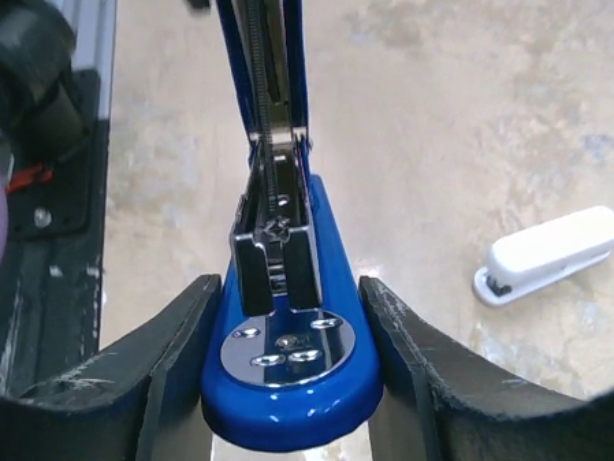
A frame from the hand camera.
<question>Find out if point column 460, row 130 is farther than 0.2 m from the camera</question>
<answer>yes</answer>
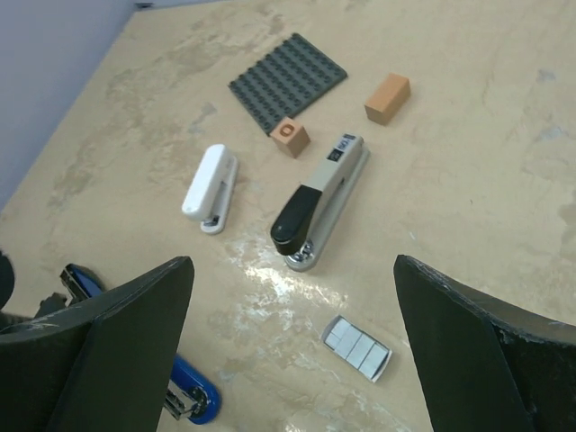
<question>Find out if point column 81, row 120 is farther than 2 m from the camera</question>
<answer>no</answer>
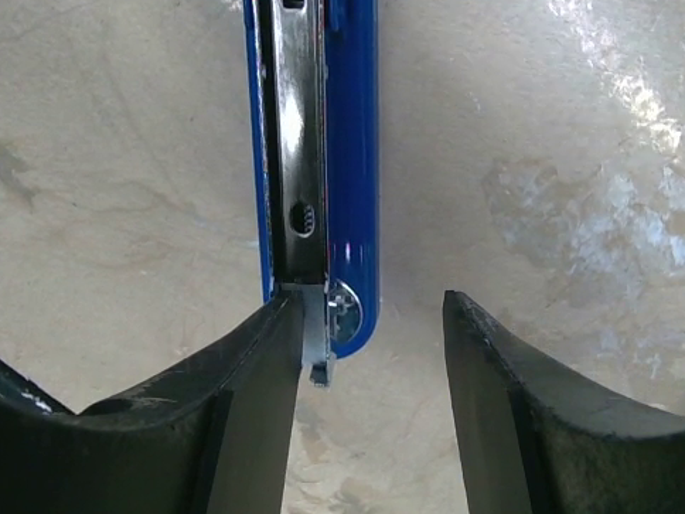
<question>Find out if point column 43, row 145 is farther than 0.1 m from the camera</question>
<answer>yes</answer>
